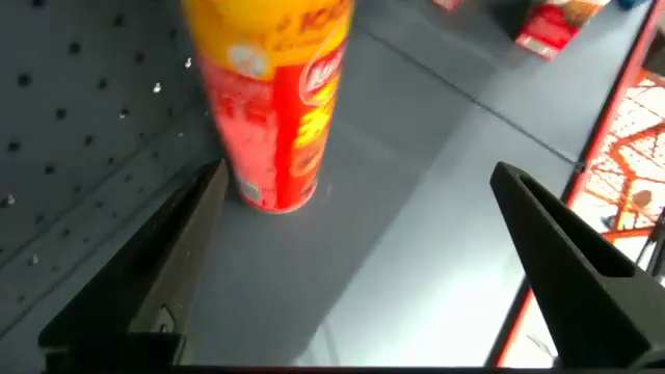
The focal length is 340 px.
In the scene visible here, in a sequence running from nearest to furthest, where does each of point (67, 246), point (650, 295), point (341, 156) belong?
point (650, 295) < point (67, 246) < point (341, 156)

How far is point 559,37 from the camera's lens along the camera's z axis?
36.2 centimetres

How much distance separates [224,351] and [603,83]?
482 mm

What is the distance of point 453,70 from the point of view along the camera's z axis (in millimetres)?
363

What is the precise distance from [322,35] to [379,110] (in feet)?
0.702

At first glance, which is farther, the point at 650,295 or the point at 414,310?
the point at 414,310

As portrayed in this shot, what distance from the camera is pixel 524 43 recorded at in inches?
15.26

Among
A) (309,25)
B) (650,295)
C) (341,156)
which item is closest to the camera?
(650,295)

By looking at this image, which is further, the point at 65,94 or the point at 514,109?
the point at 514,109

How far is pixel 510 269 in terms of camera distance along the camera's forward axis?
0.290 m

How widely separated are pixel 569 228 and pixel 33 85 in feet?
0.698

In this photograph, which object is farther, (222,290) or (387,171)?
(387,171)

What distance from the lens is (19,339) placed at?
0.697 ft

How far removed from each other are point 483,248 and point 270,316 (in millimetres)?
186

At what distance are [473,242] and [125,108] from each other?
0.911ft

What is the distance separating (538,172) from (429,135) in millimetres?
115

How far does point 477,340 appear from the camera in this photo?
264 millimetres

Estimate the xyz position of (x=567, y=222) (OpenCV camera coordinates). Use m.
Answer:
(0.066, 0.009, 0.094)

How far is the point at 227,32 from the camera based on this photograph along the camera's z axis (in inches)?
4.46

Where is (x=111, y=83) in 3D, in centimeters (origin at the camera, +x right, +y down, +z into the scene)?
(-11.8, -5.8, 18.0)

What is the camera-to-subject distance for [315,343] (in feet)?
0.786

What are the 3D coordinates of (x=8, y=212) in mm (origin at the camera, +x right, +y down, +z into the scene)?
(-168, 11, 175)

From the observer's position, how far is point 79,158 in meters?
0.191
